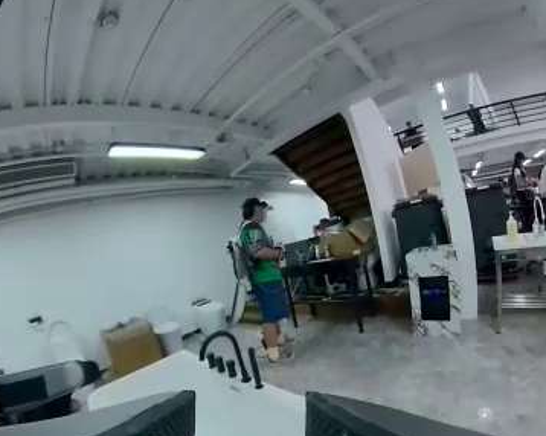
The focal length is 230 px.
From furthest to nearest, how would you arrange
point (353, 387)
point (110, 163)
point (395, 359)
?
point (110, 163) → point (395, 359) → point (353, 387)

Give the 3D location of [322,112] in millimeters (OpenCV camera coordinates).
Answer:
(637, -1371, 2989)

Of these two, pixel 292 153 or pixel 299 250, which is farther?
pixel 292 153

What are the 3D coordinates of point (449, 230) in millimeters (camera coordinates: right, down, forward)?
(2076, 43, 2451)

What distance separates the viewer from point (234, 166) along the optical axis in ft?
13.919

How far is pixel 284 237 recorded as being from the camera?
19.089ft

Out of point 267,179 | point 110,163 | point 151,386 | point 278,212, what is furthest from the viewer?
point 278,212

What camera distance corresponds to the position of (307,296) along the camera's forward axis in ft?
10.183

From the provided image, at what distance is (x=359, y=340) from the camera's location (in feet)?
6.951

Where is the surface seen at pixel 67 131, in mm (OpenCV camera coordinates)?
(-2091, -1063, 1941)

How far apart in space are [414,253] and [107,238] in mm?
3870

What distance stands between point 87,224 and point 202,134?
82.80 inches

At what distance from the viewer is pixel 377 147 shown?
347.6 centimetres

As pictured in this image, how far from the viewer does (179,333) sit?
273.2cm

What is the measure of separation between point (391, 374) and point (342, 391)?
0.419m

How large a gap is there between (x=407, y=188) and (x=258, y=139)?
2812mm

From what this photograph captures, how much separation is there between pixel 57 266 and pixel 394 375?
4052mm

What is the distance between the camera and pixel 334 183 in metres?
4.491

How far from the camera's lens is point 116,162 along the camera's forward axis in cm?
296.9

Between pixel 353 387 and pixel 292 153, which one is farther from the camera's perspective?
pixel 292 153

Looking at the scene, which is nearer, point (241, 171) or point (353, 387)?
point (353, 387)

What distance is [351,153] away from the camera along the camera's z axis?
3.844 meters

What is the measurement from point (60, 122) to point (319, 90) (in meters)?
2.833
